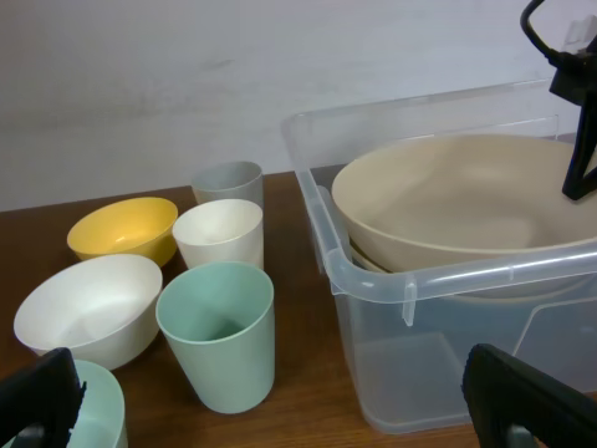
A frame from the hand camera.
**Does the gap between the lens and the spot at (592, 148) exceed 70 cm?**
No.

**Does the gap between the lens and the spot at (295, 220) exceed 20 cm?**
Yes.

**Does the gap between the lens and the spot at (203, 193) exceed 20 cm?**
Yes.

